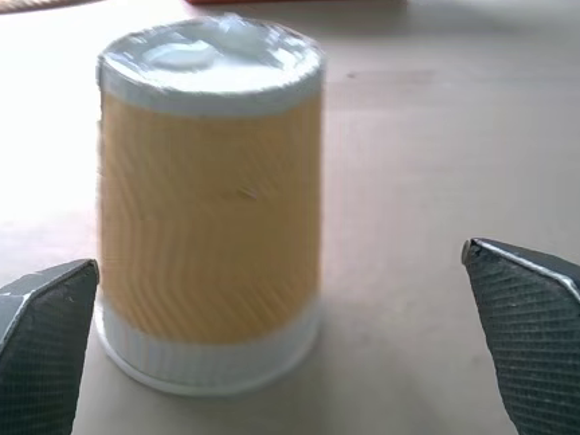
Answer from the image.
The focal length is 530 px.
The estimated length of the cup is 108 mm.
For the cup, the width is 62 mm.
